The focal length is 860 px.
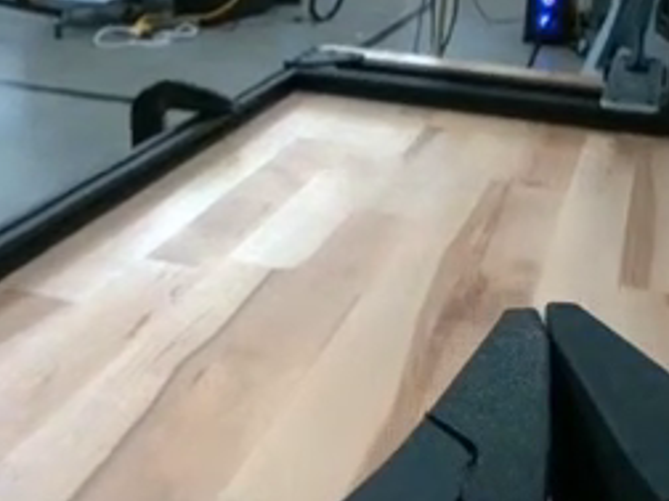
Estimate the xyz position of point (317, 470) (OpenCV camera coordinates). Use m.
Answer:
(-0.005, 0.086, 0.350)

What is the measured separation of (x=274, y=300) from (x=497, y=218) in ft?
0.570

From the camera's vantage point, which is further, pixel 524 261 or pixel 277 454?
pixel 524 261

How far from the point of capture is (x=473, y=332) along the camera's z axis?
438mm

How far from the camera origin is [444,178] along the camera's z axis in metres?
0.620

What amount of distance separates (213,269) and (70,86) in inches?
143.64

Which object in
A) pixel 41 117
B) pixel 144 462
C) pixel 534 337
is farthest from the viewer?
pixel 41 117

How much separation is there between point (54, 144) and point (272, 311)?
3.032 m

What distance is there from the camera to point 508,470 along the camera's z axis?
6.5 cm

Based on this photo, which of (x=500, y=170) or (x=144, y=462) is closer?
(x=144, y=462)

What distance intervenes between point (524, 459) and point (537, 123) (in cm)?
70.0

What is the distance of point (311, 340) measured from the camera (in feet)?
1.423

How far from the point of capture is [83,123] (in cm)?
350.1

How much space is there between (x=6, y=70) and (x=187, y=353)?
4016mm

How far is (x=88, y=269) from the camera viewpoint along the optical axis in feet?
1.640

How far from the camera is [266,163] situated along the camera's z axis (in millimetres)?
649

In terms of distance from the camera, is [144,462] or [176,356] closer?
[144,462]

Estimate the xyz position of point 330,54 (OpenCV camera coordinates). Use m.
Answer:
(-0.002, -0.200, 0.872)

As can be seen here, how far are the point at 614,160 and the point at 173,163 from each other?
1.098 feet

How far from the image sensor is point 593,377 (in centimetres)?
8.2

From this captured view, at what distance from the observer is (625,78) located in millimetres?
774

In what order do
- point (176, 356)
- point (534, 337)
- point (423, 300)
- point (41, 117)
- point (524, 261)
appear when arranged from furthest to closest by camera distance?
point (41, 117), point (524, 261), point (423, 300), point (176, 356), point (534, 337)

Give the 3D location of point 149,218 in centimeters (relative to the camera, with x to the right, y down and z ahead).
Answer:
(-11.3, -2.1, 56.1)
